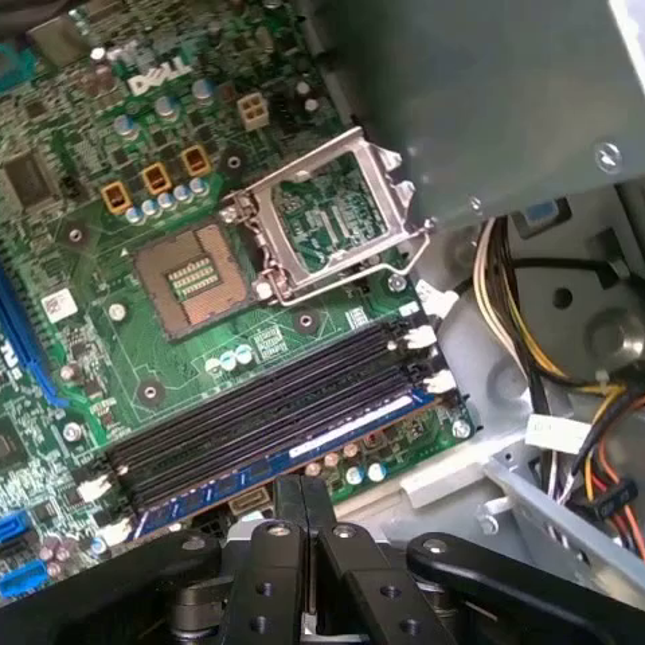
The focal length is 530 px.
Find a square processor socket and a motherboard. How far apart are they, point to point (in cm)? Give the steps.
Square processor socket: pixel (188, 272), depth ~ 23.1 cm
Motherboard: pixel (129, 303), depth ~ 23.2 cm
Offset across the image ~ 2.9 cm
Depth offset = 23.2 - 23.1 = 0.1 cm
Straight-line distance = sqrt(offset across the image**2 + depth offset**2) = sqrt(2.9**2 + 0.1**2) = 2.9 cm
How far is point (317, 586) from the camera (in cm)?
11.4
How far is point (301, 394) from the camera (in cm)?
23.1
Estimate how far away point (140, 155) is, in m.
0.23
